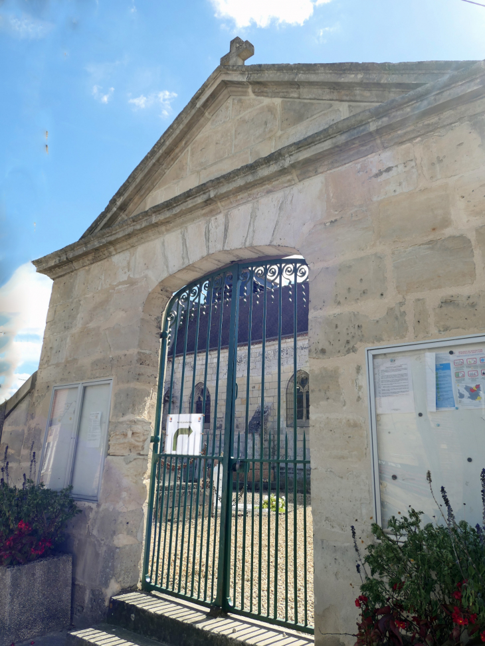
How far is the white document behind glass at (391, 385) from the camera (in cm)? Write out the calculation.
Opposite edges: (394, 358), (394, 412)
Actual span ≈ 29.3 cm
Span in the image = 412 - 358 = 54 px
Focal length ≈ 450 px
Depth = focal length × actual span / span in the image = 450 × 29.3 / 54 = 244.2 cm
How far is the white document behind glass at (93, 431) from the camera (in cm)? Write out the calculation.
Opposite edges: (95, 411), (92, 447)
Actual span ≈ 32.5 cm
Span in the image = √((95 - 92)² + (447 - 411)²) = 36 px
Depth = focal length × actual span / span in the image = 450 × 32.5 / 36 = 406.2 cm
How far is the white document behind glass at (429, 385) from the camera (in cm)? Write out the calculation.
Opposite edges: (429, 352), (431, 411)
Actual span ≈ 30.1 cm
Span in the image = √((431 - 429)² + (411 - 352)²) = 59 px
Depth = focal length × actual span / span in the image = 450 × 30.1 / 59 = 229.6 cm
